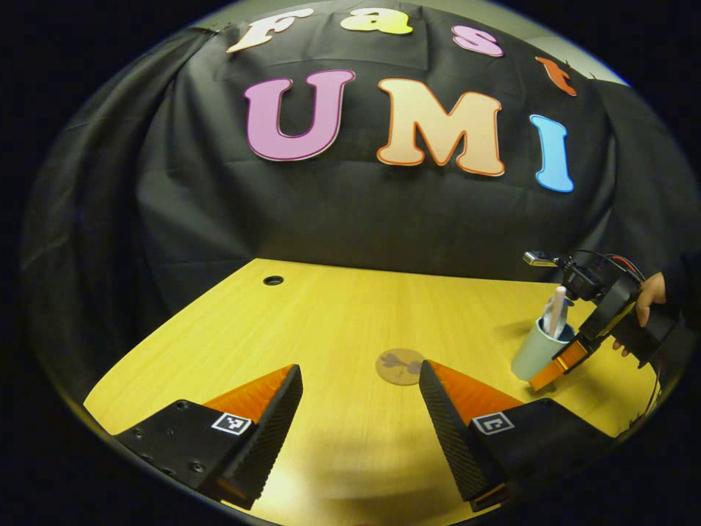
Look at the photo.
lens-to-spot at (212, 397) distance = 21.3 cm
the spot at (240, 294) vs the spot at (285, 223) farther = The spot at (285, 223)
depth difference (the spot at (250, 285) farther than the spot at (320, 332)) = 14.5 cm
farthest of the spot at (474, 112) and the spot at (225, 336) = The spot at (474, 112)
